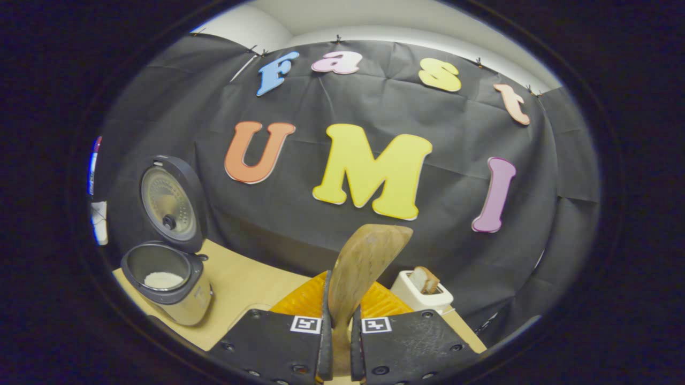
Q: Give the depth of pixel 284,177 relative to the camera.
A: 61.3 cm, roughly.
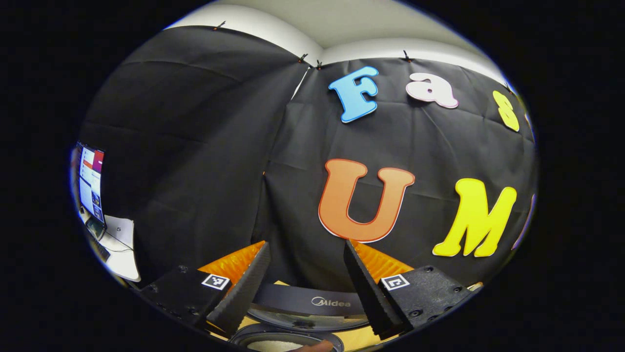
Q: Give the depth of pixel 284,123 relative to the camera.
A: 68.8 cm, roughly.
